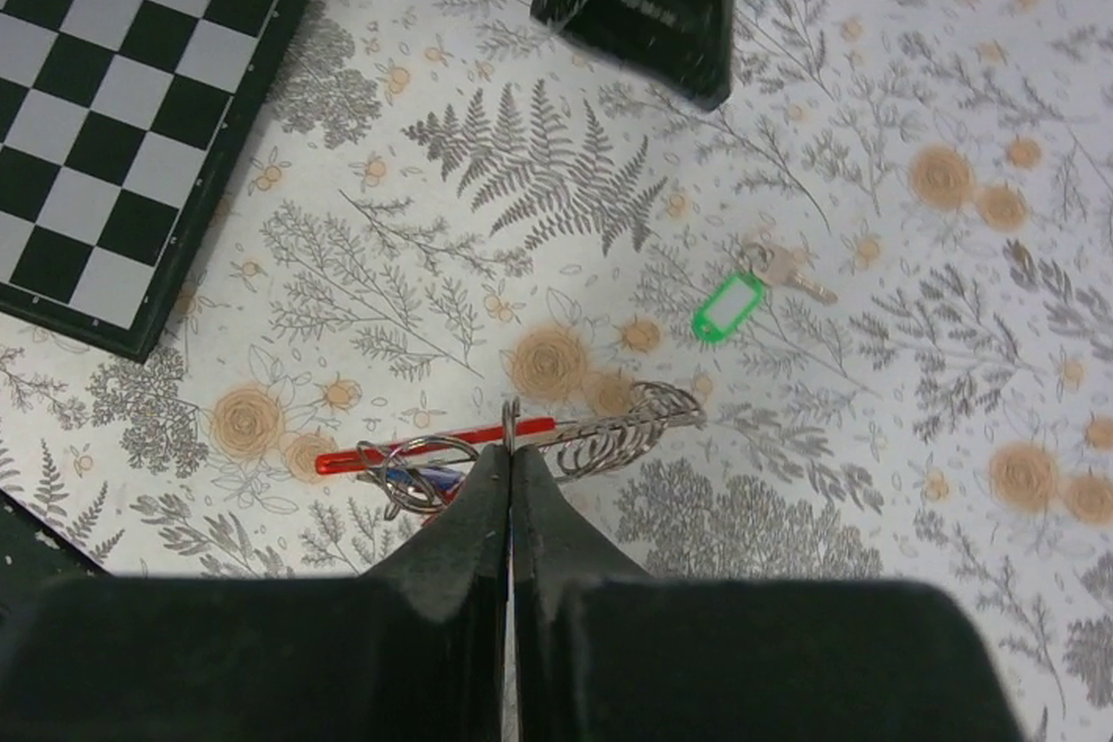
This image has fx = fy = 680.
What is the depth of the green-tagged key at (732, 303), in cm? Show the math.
Actual span ≈ 4.9 cm
Endpoints: (698, 338), (757, 279)
Span in pixels = √((757 − 698)² + (338 − 279)²) = 83 px
Depth = focal length × actual span / span in pixels = 680 × 4.9 / 83 = 40.1 cm
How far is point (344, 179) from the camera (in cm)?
39.9
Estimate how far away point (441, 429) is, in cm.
38.2
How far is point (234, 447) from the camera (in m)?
0.378
